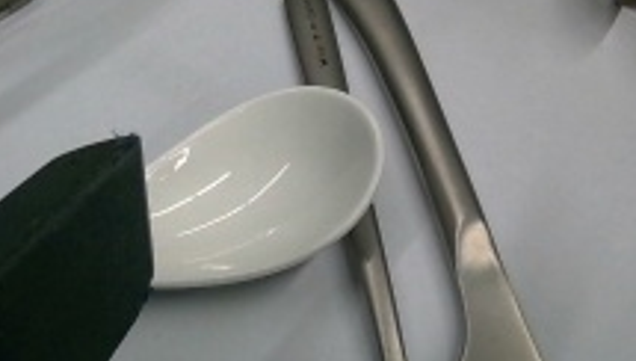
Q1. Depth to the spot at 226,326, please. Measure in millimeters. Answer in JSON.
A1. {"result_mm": 138}

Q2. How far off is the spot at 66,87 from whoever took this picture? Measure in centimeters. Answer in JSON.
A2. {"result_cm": 17.3}

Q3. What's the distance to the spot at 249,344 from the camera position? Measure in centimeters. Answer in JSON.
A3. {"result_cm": 13.6}

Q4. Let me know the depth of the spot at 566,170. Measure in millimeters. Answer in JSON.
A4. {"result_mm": 166}

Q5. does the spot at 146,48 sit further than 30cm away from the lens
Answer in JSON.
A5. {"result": false}

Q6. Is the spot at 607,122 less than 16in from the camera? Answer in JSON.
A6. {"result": true}

